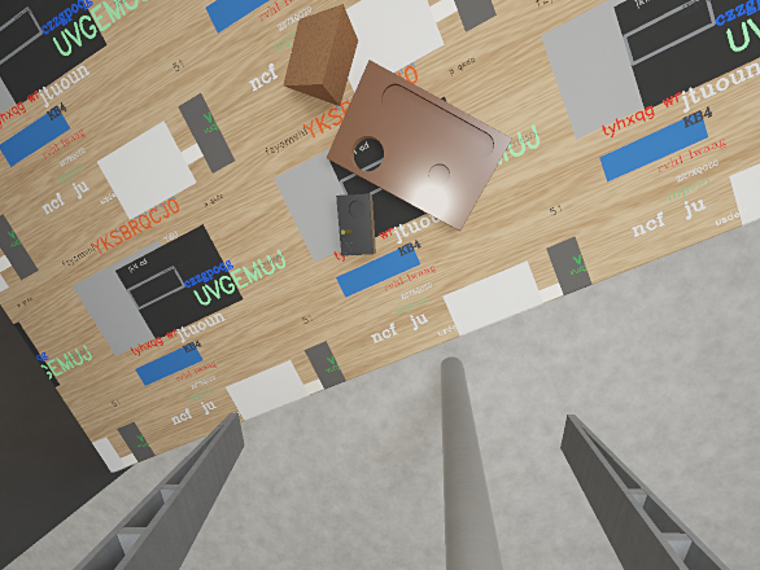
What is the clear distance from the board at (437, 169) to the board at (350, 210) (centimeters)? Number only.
1.0
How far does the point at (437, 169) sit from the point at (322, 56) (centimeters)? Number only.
14.2
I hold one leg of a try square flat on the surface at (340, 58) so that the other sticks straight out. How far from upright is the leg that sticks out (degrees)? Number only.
90
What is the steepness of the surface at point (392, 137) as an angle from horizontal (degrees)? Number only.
0
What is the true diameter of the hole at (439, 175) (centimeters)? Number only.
2.2
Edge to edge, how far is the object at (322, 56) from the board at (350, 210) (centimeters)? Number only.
8.7
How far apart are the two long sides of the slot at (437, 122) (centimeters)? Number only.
2.6
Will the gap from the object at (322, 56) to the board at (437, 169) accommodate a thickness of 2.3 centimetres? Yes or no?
No.
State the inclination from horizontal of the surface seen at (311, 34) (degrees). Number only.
44
